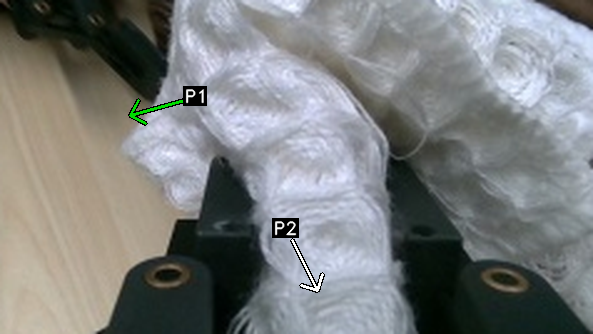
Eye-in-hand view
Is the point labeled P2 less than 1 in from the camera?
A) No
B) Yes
A) No
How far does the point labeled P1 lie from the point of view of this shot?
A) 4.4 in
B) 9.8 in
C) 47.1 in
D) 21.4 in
B) 9.8 in
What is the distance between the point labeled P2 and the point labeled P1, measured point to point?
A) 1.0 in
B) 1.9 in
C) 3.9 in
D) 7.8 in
D) 7.8 in
